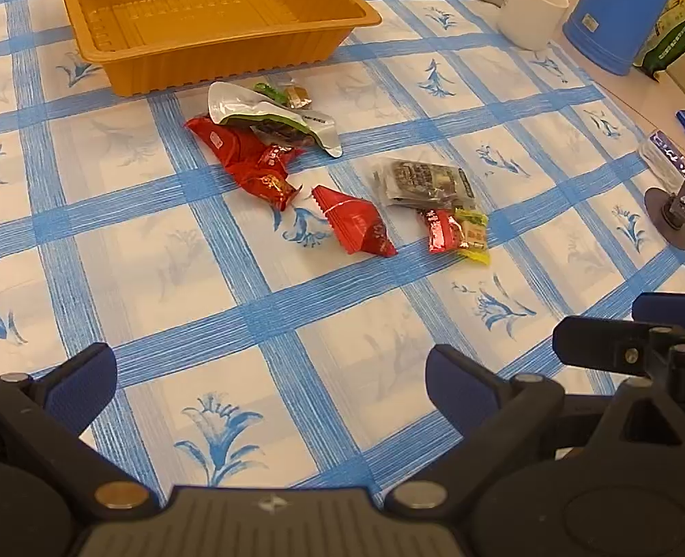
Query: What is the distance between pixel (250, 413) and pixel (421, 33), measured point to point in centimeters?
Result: 48.6 cm
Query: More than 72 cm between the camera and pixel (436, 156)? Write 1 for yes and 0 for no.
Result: 0
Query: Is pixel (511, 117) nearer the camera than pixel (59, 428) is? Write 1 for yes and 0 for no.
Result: 0
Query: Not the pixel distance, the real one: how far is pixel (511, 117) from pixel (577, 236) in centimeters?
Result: 15.7 cm
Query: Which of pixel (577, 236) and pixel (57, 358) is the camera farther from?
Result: pixel (577, 236)
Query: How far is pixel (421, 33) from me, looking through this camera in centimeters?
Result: 56.2 cm
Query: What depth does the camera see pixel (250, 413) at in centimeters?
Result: 29.5 cm
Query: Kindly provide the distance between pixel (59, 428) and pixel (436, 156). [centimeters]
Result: 42.2 cm
